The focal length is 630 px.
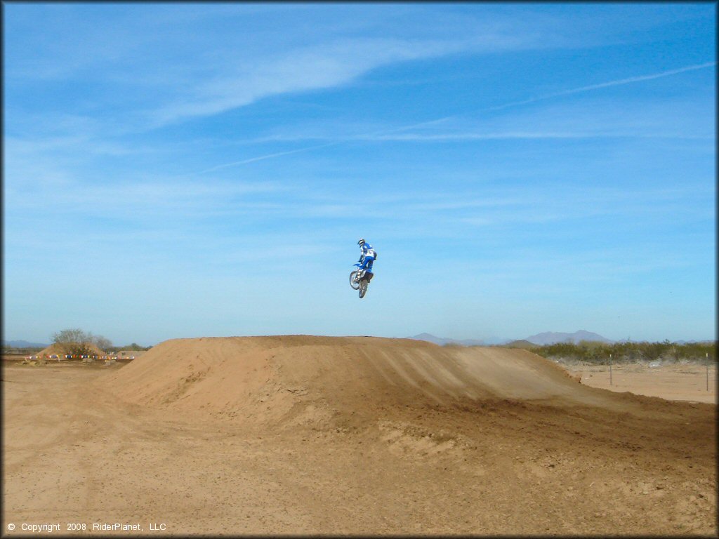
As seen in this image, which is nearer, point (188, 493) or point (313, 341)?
point (188, 493)

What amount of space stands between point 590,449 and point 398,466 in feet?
15.9

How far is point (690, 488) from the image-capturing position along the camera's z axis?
13.1 m

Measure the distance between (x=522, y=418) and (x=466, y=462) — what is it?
15.0 feet

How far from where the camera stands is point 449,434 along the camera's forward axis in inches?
691

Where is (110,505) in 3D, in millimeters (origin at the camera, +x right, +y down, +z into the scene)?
(-5139, 4878, 13055)

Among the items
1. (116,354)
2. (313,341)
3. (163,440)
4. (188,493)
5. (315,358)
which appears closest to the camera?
(188,493)

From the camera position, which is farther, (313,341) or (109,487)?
(313,341)

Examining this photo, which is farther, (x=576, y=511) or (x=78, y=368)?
(x=78, y=368)

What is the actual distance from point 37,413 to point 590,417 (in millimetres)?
18058

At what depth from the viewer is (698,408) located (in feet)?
68.8

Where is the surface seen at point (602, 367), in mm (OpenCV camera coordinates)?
(18119, 7295, 47094)

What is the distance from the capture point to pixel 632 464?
14.5 meters

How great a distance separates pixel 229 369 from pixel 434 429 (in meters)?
10.5

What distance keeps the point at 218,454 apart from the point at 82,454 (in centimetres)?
353

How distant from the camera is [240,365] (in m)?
25.3

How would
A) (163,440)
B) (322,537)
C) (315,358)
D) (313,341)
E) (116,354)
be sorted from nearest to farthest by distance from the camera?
1. (322,537)
2. (163,440)
3. (315,358)
4. (313,341)
5. (116,354)

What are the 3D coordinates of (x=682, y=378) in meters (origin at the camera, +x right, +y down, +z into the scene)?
(17.05, 5.76, 33.34)

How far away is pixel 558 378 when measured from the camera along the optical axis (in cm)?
2742

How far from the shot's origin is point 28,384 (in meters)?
31.0

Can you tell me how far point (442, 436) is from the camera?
57.3ft

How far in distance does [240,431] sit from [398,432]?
17.3 feet

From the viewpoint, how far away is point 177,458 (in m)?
16.9
